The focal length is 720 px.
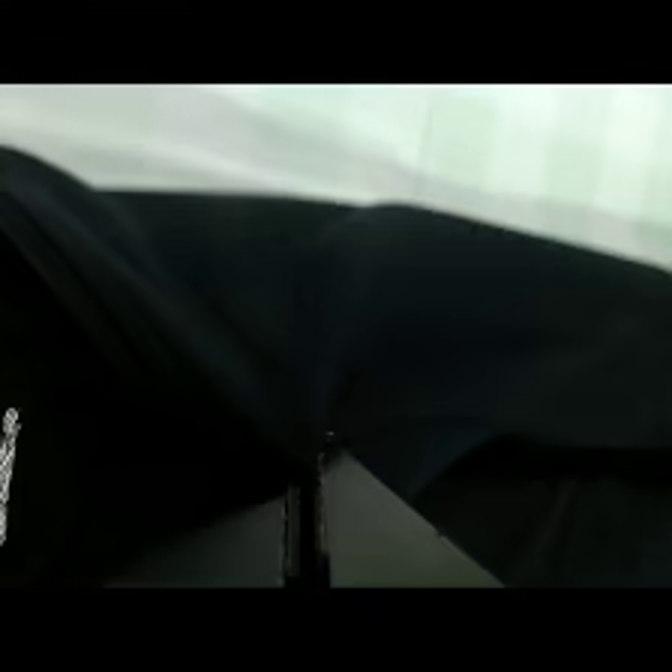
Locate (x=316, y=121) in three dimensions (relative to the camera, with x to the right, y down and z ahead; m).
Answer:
(0.001, -0.091, 0.290)

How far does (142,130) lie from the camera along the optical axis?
0.255m

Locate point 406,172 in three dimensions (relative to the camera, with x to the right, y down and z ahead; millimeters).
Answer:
(41, -77, 314)

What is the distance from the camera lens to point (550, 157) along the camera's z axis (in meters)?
0.357

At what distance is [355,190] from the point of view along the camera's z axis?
0.302 m

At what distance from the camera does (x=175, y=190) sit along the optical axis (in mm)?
264

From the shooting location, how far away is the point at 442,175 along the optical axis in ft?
1.065

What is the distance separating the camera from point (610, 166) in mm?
380

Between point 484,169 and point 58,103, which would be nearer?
point 58,103

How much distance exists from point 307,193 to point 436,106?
0.255 ft

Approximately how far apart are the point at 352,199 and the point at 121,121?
99mm

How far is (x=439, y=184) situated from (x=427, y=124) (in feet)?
0.087

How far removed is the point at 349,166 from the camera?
0.299m

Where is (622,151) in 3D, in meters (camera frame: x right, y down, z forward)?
(0.165, -0.105, 0.384)

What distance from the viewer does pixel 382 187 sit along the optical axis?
0.309m

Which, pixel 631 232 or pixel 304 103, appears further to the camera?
pixel 631 232

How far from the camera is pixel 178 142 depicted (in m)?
0.262

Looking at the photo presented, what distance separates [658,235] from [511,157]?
4.77 inches

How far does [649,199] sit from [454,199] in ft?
0.463

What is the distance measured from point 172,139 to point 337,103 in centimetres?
7.3
